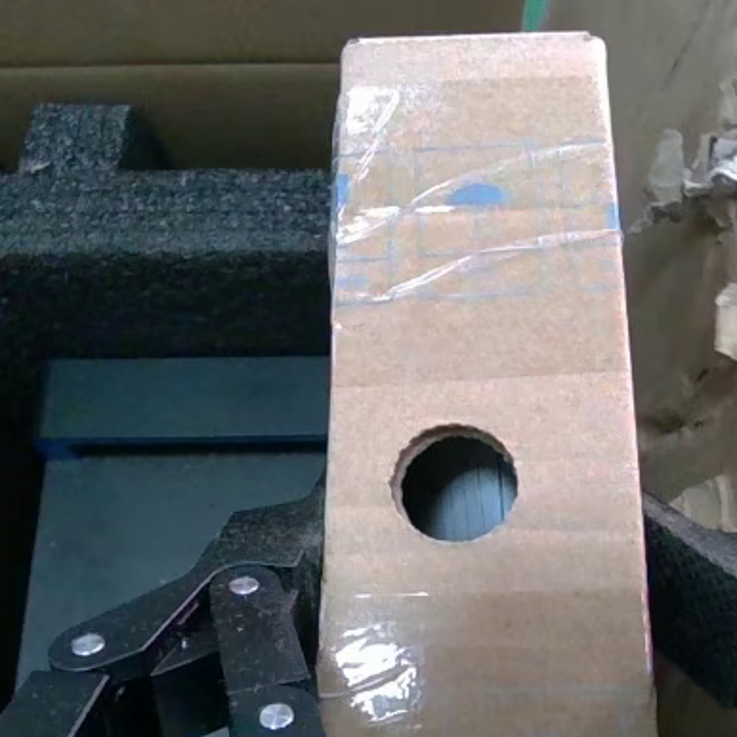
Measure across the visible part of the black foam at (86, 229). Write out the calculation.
Actual span: about 11.2 cm
Edges: (52, 103), (122, 357)
Apparent span = sqrt((122 - 52)^2 + (357 - 103)^2) = 263 px
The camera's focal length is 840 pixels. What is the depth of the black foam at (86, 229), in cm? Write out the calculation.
Depth = focal length * actual span / apparent span = 840 * 11.2 / 263 = 35.8 cm
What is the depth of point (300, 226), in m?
0.332
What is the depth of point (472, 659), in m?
0.120
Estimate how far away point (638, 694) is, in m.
0.119
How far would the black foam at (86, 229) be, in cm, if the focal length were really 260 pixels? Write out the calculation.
Depth = focal length * actual span / apparent span = 260 * 11.2 / 263 = 11.1 cm
